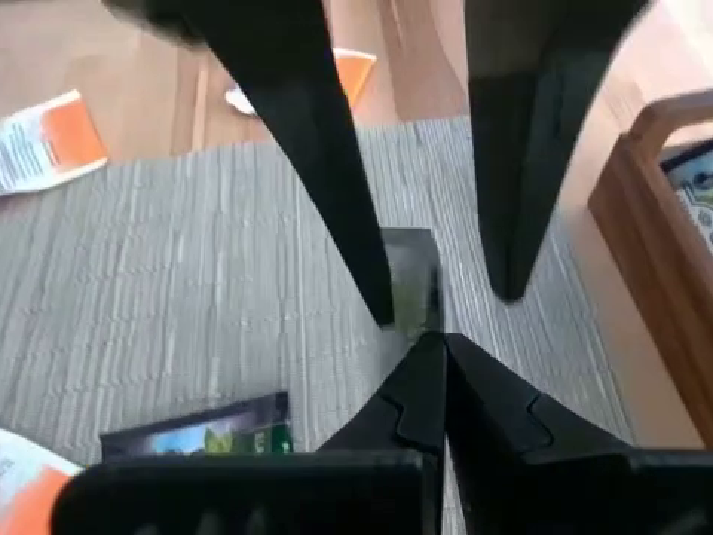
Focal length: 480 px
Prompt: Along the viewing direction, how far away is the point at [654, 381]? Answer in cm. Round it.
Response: 19 cm

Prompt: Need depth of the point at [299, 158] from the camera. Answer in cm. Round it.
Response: 10 cm

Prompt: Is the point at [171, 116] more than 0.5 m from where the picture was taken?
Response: nope

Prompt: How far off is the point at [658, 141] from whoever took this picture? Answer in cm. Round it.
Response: 18 cm

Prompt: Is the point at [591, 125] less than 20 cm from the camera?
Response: nope

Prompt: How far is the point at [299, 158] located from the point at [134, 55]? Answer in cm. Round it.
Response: 29 cm

